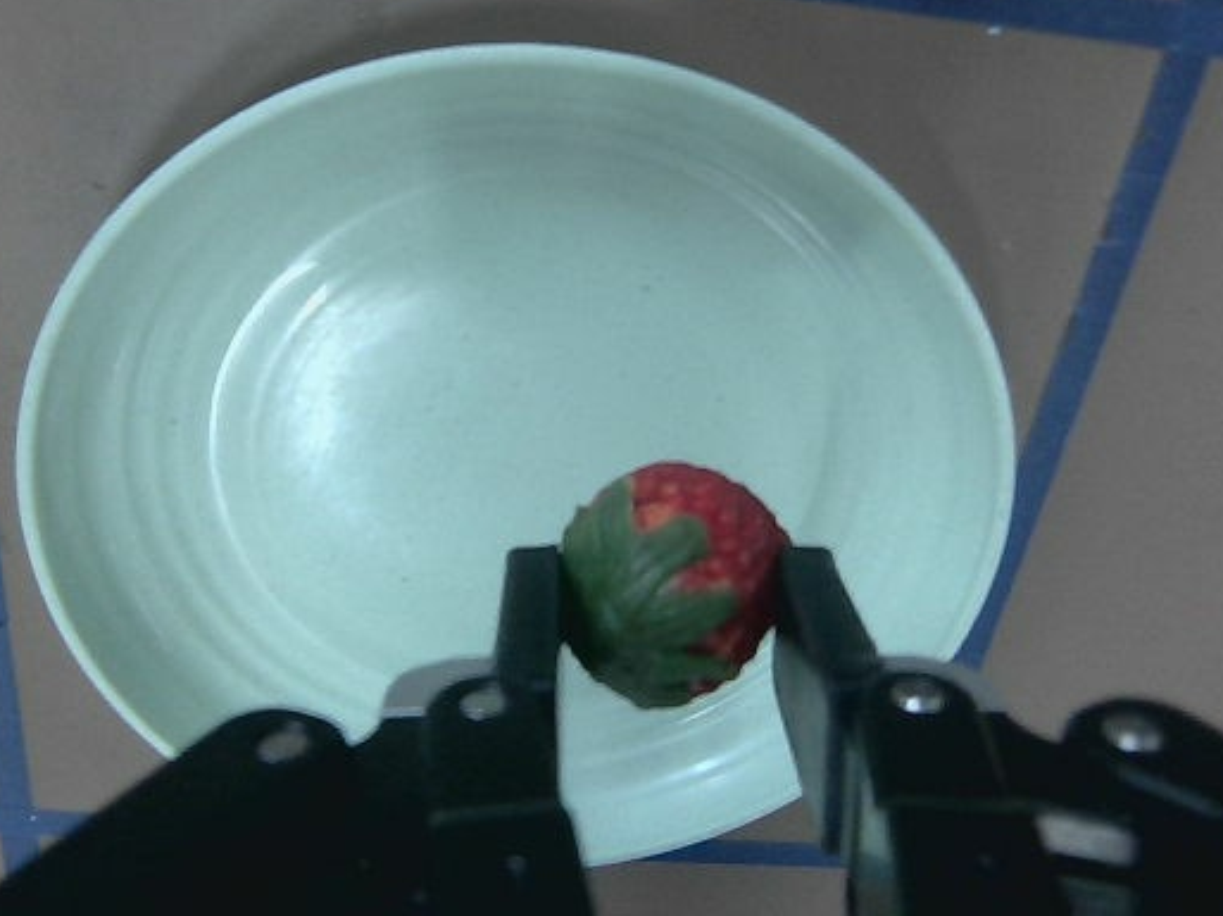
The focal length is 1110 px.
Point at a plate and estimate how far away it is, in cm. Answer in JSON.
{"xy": [408, 298], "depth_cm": 21.9}
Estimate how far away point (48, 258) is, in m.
0.218
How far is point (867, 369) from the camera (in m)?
0.228
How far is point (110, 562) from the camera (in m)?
0.229
